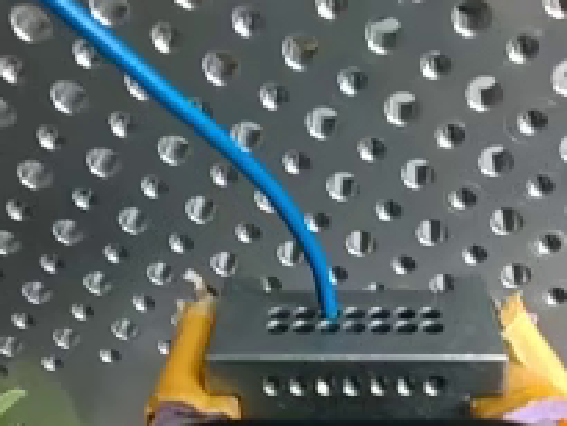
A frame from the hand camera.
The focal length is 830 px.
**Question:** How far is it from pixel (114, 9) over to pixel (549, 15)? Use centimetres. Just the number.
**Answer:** 9.9

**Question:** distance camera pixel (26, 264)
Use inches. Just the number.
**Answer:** 9.9

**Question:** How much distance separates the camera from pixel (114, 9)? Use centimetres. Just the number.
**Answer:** 19.7

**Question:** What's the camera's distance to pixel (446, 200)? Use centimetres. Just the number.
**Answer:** 22.0

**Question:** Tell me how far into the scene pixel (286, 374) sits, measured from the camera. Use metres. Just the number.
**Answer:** 0.123

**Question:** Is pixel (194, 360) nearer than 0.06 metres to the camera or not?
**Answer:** no

